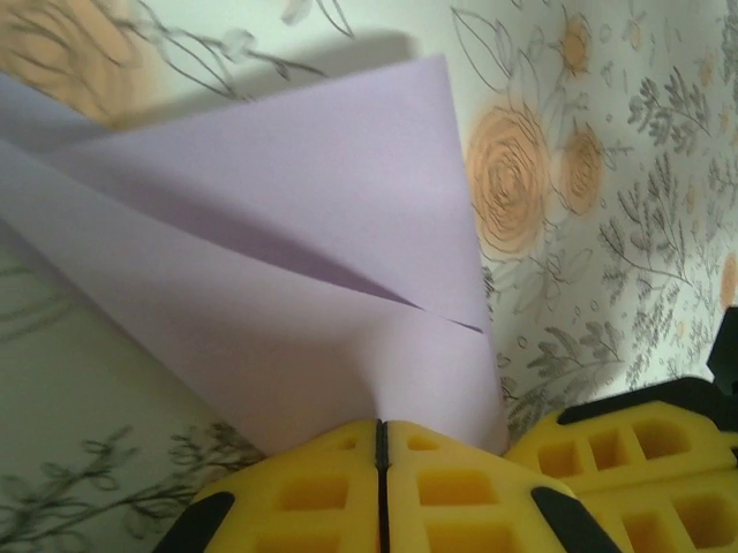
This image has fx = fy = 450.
[INFO] fingertips → the paper at x=300, y=265 (meters): 0.04
